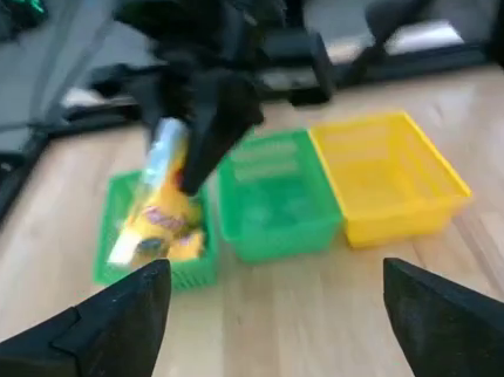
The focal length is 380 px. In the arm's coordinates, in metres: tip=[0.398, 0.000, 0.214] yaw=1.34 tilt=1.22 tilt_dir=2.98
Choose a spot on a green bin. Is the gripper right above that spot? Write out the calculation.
Green bin: pixel (278, 171)
Spot straight below the gripper: below the picture
Error right in the picture ~ 0.005 m
Error up in the picture ~ 0.316 m
Picture right, in the arm's axes = (cos(yaw), sin(yaw)) = (cos(1.34), sin(1.34)) = (0.229, 0.973)
Picture up, in the arm's axes = (-sin(yaw), cos(yaw)) = (-0.973, 0.229)
Move = error right * picture right + error up * picture up = 0.005 * (0.229, 0.973) + 0.316 * (-0.973, 0.229) = (-0.306, 0.077) m
New position = tip + move = (0.398, 0.000) + (-0.306, 0.077) = (0.092, 0.077) m
Length of the move = sqrt((-0.306)**2 + 0.077**2) = 0.316 m
Lined up (within 0.02 m)? 0.316 >= 0.02, so no
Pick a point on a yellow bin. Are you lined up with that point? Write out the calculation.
Yellow bin: pixel (401, 190)
Spot straight below the gripper: below the picture
Error right in the picture ~ 0.139 m
Error up in the picture ~ 0.266 m
Picture right, in the arm's axes = (cos(yaw), sin(yaw)) = (cos(1.34), sin(1.34)) = (0.229, 0.973)
Picture up, in the arm's axes = (-sin(yaw), cos(yaw)) = (-0.973, 0.229)
Move = error right * picture right + error up * picture up = 0.139 * (0.229, 0.973) + 0.266 * (-0.973, 0.229) = (-0.227, 0.196) m
New position = tip + move = (0.398, 0.000) + (-0.227, 0.196) = (0.171, 0.196) m
Length of the move = sqrt((-0.227)**2 + 0.196**2) = 0.300 m
Lined up (within 0.02 m)? 0.300 >= 0.02, so no
